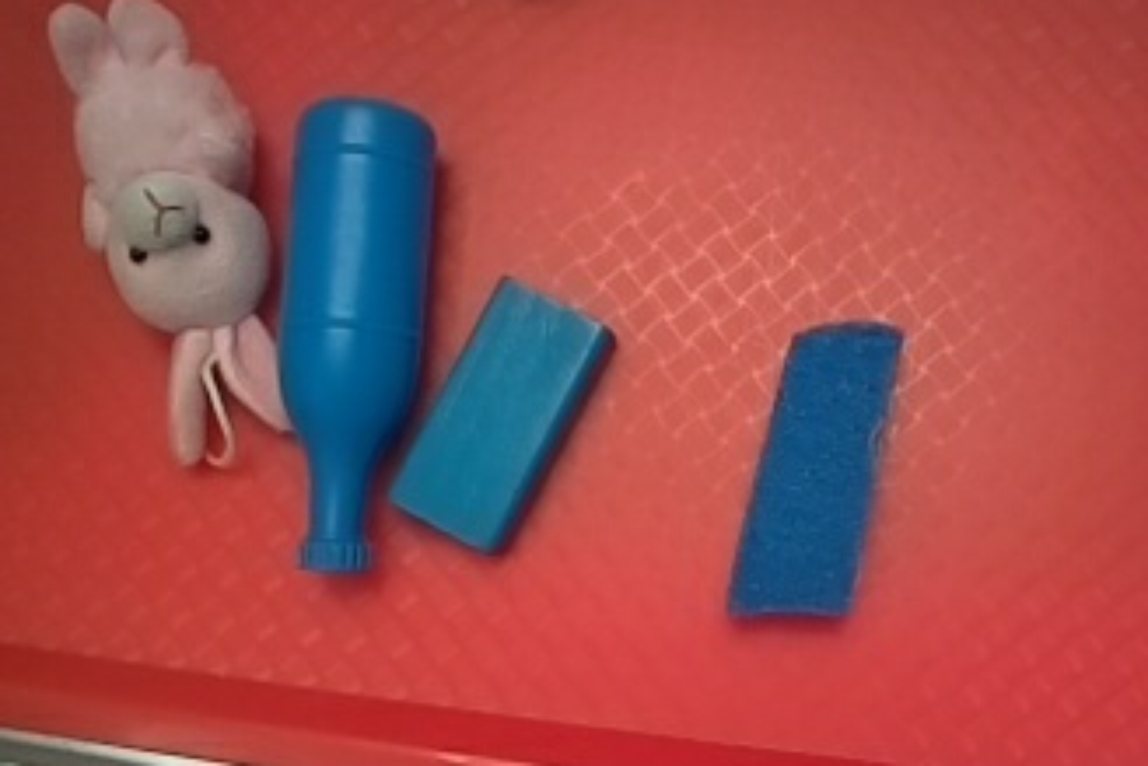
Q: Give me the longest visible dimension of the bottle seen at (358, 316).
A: Roughly 114 mm.
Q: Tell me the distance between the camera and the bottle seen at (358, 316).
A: About 272 mm from the camera.
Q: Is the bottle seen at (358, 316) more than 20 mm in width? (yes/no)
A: Yes.
